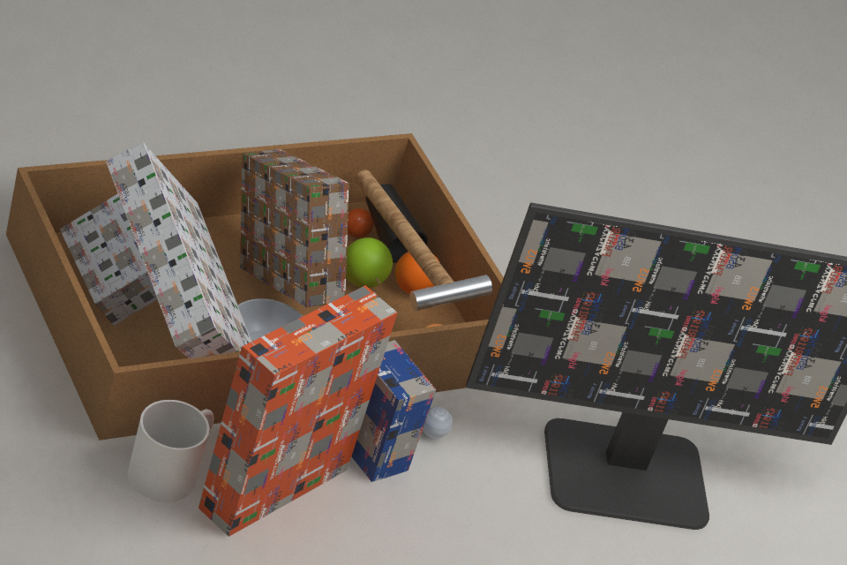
[INFO] the box at (294, 227) depth estimate: 10.7 feet.
[INFO] the mug at (168, 449) distance from lens: 9.8 feet.
[INFO] camera depth of the hammer at (422, 254): 11.0 feet.
